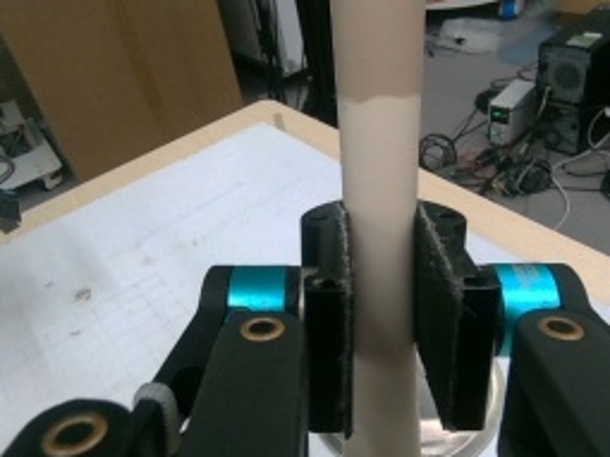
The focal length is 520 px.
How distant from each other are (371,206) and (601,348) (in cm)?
4.5

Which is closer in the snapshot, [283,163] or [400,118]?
[400,118]

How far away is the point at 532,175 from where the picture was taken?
5.310 ft

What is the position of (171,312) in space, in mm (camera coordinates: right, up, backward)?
(-129, -81, -509)

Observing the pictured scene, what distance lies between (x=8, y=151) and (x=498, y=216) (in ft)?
7.298

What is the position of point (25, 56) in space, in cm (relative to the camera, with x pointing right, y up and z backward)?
(-95.5, 58.9, -180.2)

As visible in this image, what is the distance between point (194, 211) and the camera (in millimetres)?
642

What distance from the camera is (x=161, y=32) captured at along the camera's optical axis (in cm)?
194.5

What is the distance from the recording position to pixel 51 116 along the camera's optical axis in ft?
6.366

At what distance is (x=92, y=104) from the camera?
77.53 inches

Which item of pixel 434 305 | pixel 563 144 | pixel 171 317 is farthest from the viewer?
pixel 563 144

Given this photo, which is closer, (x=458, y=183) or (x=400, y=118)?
(x=400, y=118)

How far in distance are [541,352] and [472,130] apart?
1.988 meters

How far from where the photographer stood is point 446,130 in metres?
1.959

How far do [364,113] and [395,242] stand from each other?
0.025m

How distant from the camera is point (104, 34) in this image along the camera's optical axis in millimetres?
1866

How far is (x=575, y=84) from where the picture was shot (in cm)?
152.8

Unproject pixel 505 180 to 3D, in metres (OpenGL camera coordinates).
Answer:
(0.637, 0.152, -1.621)

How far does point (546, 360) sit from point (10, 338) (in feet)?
1.869

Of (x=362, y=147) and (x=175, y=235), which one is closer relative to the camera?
(x=362, y=147)

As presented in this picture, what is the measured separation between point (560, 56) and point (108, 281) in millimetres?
1487

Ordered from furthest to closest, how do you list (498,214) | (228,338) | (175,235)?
1. (175,235)
2. (498,214)
3. (228,338)

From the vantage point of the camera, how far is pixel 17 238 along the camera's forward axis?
0.668 meters
